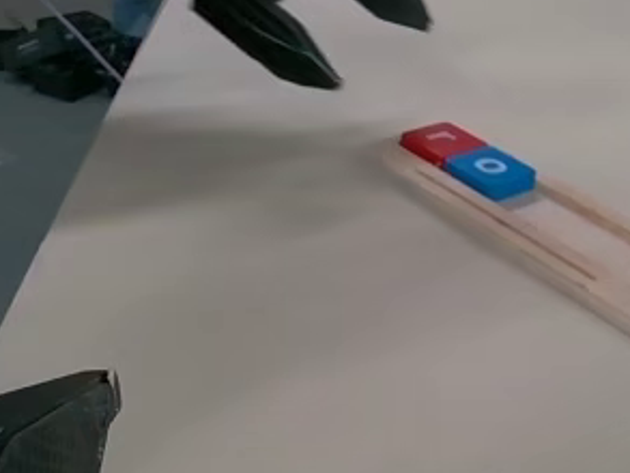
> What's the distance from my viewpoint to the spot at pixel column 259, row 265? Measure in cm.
34.9 cm
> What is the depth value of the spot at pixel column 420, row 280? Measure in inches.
13.4 in
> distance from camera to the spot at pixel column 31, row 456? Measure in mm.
76 mm
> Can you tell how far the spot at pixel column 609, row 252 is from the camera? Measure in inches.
14.4 in
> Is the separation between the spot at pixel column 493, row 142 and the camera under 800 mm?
Yes
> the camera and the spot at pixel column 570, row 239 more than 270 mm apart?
Yes
